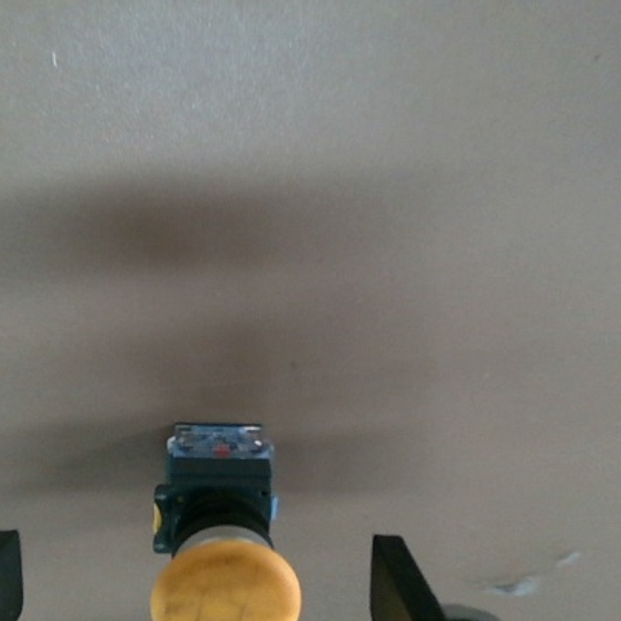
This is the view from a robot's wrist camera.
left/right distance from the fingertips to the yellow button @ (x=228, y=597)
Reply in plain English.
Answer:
0.8 centimeters right to line up with the yellow button @ (x=228, y=597).
